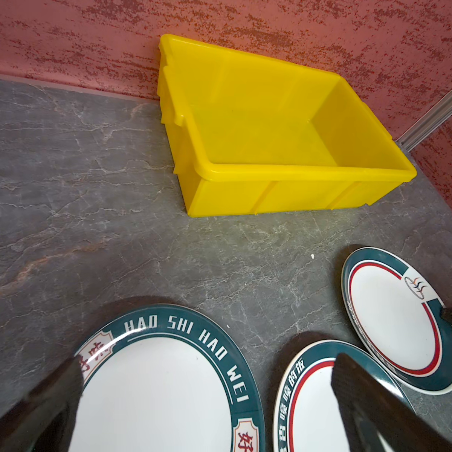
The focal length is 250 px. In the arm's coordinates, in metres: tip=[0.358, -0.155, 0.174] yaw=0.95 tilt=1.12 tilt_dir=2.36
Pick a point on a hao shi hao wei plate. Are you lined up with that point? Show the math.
Hao shi hao wei plate: pixel (171, 391)
Where the gripper would land if lowered vertically: (149, 397)
Error right in the picture: about 0.019 m
Error up in the picture: about 0.005 m
Picture right, in the arm's axes = (cos(yaw), sin(yaw)) = (cos(0.95), sin(0.95)) = (0.582, 0.813)
Picture up, in the arm's axes = (-sin(yaw), cos(yaw)) = (-0.813, 0.582)
Move = error right * picture right + error up * picture up = 0.019 * (0.582, 0.813) + 0.005 * (-0.813, 0.582) = (0.007, 0.018) m
Target = tip + move = (0.358, -0.155) + (0.007, 0.018) = (0.365, -0.137) m
Distance to move = sqrt(0.007^2 + 0.018^2) = 0.019 m
Lined up (within 0.02 m)? 0.019 < 0.02, so yes
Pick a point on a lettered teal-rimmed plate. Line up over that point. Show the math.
Lettered teal-rimmed plate: pixel (394, 305)
Where the gripper would land if lowered vertically: (149, 397)
Error right in the picture: about 0.336 m
Error up in the picture: about 0.111 m
Picture right, in the arm's axes = (cos(yaw), sin(yaw)) = (cos(0.95), sin(0.95)) = (0.582, 0.813)
Picture up, in the arm's axes = (-sin(yaw), cos(yaw)) = (-0.813, 0.582)
Move = error right * picture right + error up * picture up = 0.336 * (0.582, 0.813) + 0.111 * (-0.813, 0.582) = (0.105, 0.338) m
Target = tip + move = (0.358, -0.155) + (0.105, 0.338) = (0.463, 0.183) m
Distance to move = sqrt(0.105^2 + 0.338^2) = 0.354 m
Already lined up (within 0.02 m)? 0.354 >= 0.02, so no
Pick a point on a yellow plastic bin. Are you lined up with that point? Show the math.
Yellow plastic bin: pixel (279, 142)
Where the gripper would land if lowered vertically: (149, 397)
Error right in the picture: about 0.189 m
Error up in the picture: about 0.381 m
Picture right, in the arm's axes = (cos(yaw), sin(yaw)) = (cos(0.95), sin(0.95)) = (0.582, 0.813)
Picture up, in the arm's axes = (-sin(yaw), cos(yaw)) = (-0.813, 0.582)
Move = error right * picture right + error up * picture up = 0.189 * (0.582, 0.813) + 0.381 * (-0.813, 0.582) = (-0.200, 0.375) m
Target = tip + move = (0.358, -0.155) + (-0.200, 0.375) = (0.158, 0.220) m
Distance to move = sqrt((-0.200)^2 + 0.375^2) = 0.425 m
Lined up (within 0.02 m)? 0.425 >= 0.02, so no
